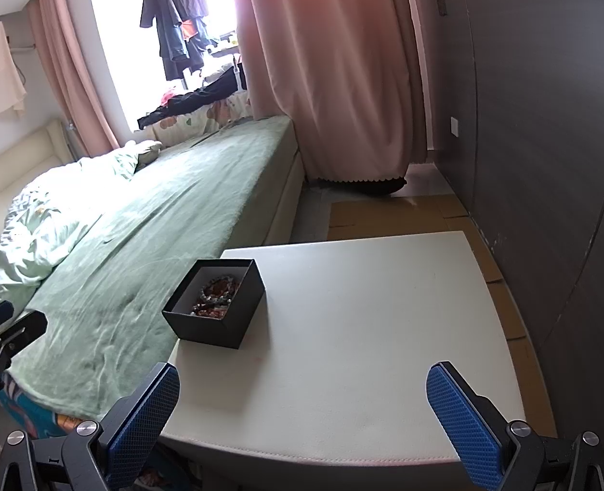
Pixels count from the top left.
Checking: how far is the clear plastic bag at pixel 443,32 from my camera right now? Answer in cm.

Can't see any clear plastic bag

I want to know how far the point at 523,122 is from the point at 425,217. Answer in cm.

69.9cm

Camera distance of the point at 458,299? Answer in cm.

34.0cm

Give the depth of the table at pixel 369,311 relative to the camera. Answer in cm.

36.6cm

